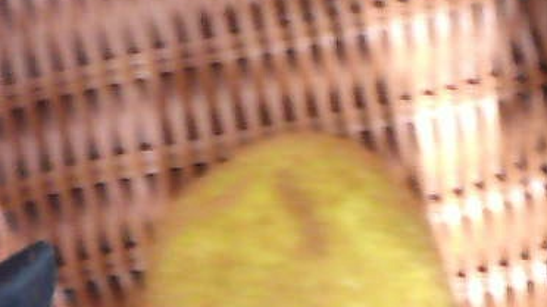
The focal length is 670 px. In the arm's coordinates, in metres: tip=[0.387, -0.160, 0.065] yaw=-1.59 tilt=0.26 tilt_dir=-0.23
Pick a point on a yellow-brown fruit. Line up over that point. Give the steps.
Yellow-brown fruit: pixel (309, 300)
Spot straight below the gripper: (310, 256)
Error right in the image ≈ -0.002 m
Error up in the image ≈ -0.001 m
Image right, in the arm's axes = (cos(yaw), sin(yaw)) = (cos(-1.59), sin(-1.59)) = (-0.019, -1.000)
Image up, in the arm's axes = (-sin(yaw), cos(yaw)) = (1.000, -0.019)
Move = error right · image right + error up · image up = -0.002 · (-0.019, -1.000) + (-0.001) · (1.000, -0.019) = (-0.001, 0.002) m
Target = tip + move = (0.387, -0.160) + (-0.001, 0.002) = (0.386, -0.158) m
Distance to move = √((-0.001)² + 0.002²) = 0.002 m
Lined up already (within 0.02 m)? 0.002 < 0.02, so yes
